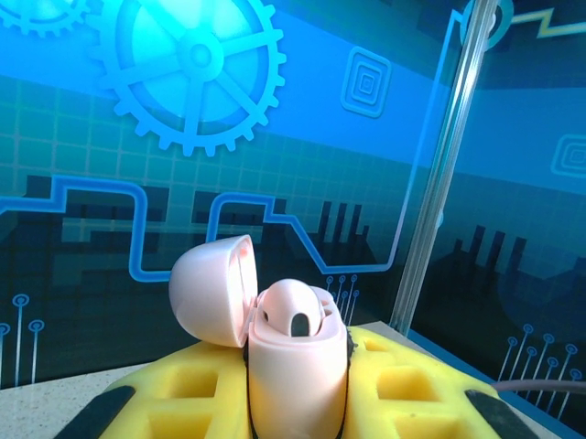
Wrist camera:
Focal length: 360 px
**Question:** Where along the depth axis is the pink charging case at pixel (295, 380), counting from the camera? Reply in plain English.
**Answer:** The camera sees the pink charging case at pixel (295, 380) at a depth of 6.3 cm.

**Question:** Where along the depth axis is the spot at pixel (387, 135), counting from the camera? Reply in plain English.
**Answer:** The camera sees the spot at pixel (387, 135) at a depth of 76.3 cm.

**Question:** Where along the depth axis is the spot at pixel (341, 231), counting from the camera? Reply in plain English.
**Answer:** The camera sees the spot at pixel (341, 231) at a depth of 75.9 cm.

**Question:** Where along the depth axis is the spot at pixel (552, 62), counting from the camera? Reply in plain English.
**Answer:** The camera sees the spot at pixel (552, 62) at a depth of 69.2 cm.

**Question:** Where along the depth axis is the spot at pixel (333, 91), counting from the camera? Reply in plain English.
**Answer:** The camera sees the spot at pixel (333, 91) at a depth of 65.8 cm.

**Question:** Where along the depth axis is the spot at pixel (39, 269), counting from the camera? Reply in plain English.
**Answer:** The camera sees the spot at pixel (39, 269) at a depth of 46.8 cm.

